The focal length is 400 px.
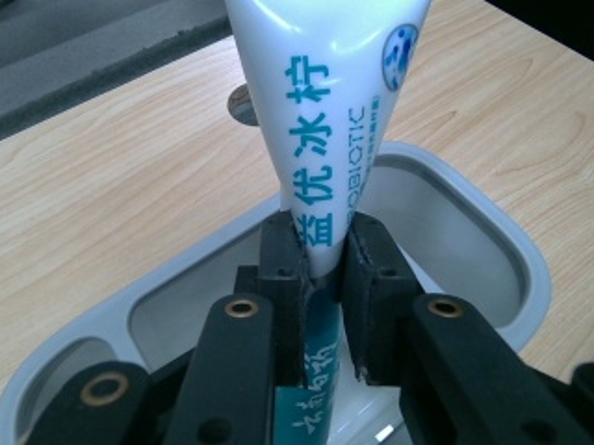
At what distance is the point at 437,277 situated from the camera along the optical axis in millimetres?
158

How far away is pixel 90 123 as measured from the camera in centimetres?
29.6

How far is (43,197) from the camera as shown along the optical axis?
0.262 metres

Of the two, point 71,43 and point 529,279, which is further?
point 71,43

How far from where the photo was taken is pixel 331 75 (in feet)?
0.214

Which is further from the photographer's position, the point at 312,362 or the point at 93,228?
the point at 93,228

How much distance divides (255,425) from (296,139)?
47 millimetres

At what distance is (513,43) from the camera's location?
14.04 inches

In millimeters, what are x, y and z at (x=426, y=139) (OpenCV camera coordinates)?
(92, -60, 295)

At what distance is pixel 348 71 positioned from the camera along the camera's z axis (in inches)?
2.57

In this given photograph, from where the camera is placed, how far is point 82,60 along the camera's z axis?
1240 millimetres

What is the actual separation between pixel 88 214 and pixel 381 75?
24.2cm

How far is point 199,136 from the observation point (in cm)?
29.3

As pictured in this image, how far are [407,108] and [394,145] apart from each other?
0.189 metres

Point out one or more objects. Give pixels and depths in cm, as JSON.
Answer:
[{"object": "pale grey cup", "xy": [476, 230], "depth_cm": 13.4}, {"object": "white tube", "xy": [327, 112], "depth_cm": 6.9}]

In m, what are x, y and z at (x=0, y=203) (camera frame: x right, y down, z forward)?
(-0.199, -0.013, 0.258)

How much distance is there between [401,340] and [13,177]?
0.294m

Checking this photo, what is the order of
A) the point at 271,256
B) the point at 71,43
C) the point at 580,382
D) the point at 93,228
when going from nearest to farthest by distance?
the point at 580,382
the point at 271,256
the point at 93,228
the point at 71,43
